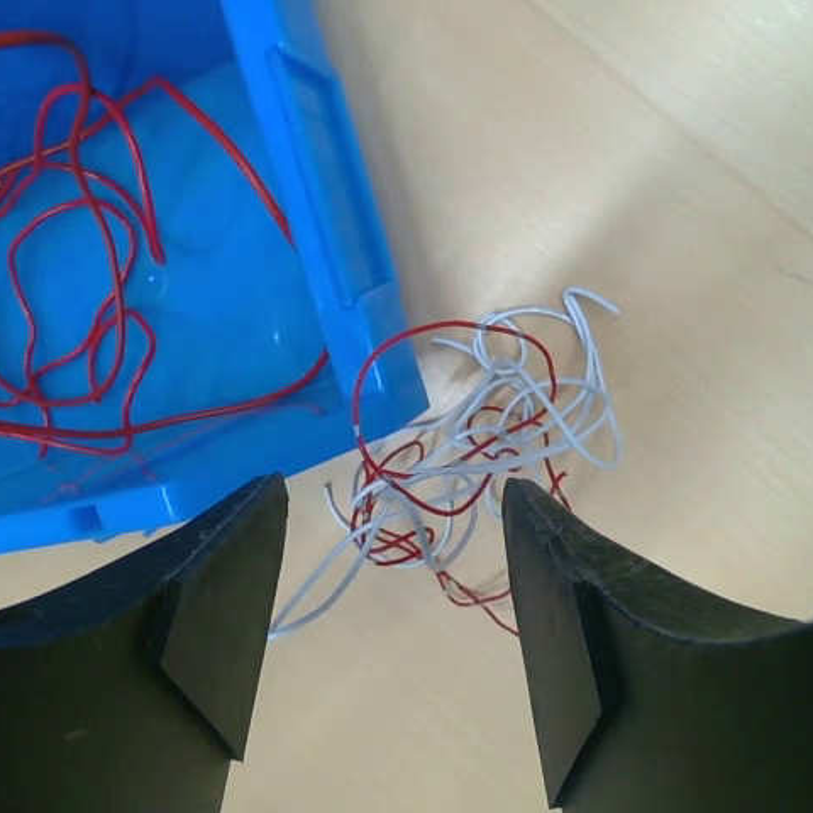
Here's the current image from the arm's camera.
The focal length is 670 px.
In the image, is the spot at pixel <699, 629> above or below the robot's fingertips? Below
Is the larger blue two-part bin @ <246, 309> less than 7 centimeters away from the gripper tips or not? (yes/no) No
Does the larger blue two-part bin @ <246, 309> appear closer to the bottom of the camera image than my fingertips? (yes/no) No
